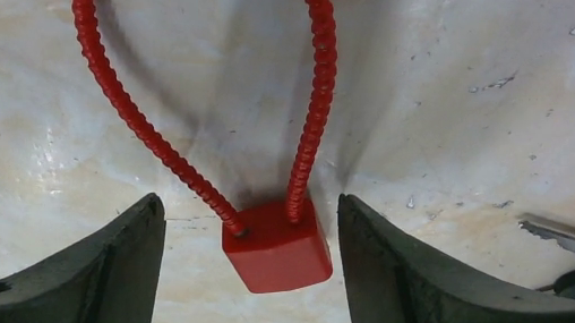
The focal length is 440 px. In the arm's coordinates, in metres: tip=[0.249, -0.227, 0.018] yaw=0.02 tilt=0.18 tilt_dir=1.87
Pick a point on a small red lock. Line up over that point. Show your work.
Small red lock: pixel (282, 255)
Spot straight below the gripper: (253, 186)
Offset right in the image ~ 0.011 m
Offset up in the image ~ -0.012 m
Image right, in the arm's axes = (cos(yaw), sin(yaw)) = (cos(0.02), sin(0.02)) = (1.000, 0.020)
Image up, in the arm's axes = (-sin(yaw), cos(yaw)) = (-0.020, 1.000)
Move = offset right * image right + offset up * image up = 0.011 * (1.000, 0.020) + (-0.012) * (-0.020, 1.000) = (0.011, -0.012) m
Goal = tip + move = (0.249, -0.227) + (0.011, -0.012) = (0.260, -0.239) m
Length of the move = sqrt(0.011**2 + (-0.012)**2) = 0.016 m
Lined up before the move (within 0.02 m)? 0.016 < 0.02, so yes
